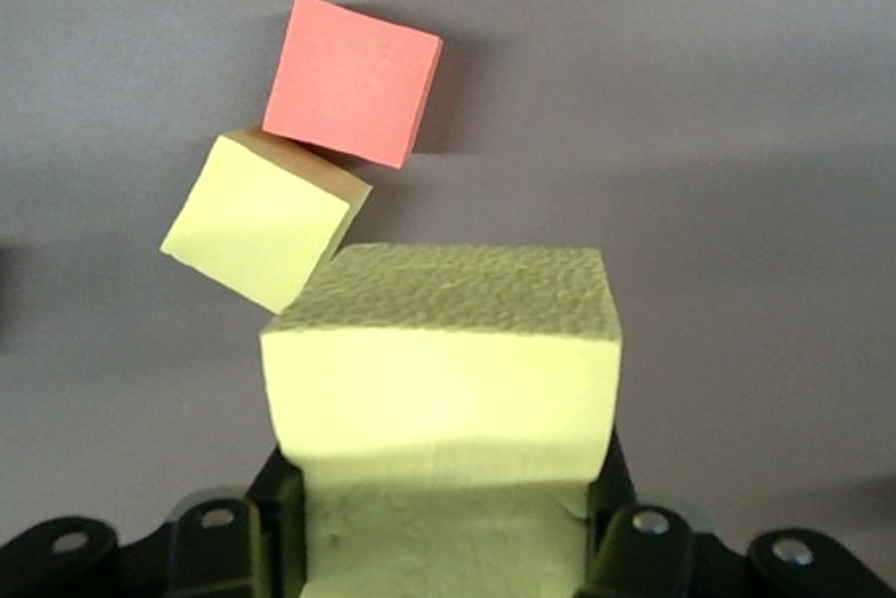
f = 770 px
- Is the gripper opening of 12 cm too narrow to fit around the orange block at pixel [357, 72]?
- nope
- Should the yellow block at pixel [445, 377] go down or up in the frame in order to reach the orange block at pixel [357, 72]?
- up
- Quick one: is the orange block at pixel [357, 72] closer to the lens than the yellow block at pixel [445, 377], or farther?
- farther
